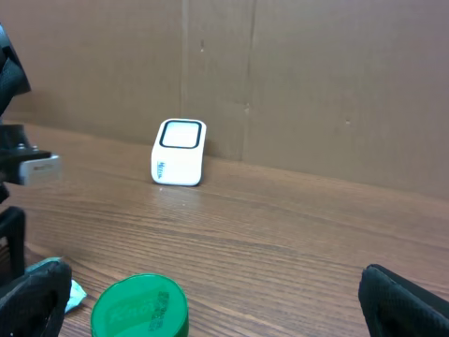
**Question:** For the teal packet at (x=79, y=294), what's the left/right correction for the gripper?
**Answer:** 135 millimeters to the left.

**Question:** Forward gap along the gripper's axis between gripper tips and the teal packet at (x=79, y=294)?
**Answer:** 143 millimeters.

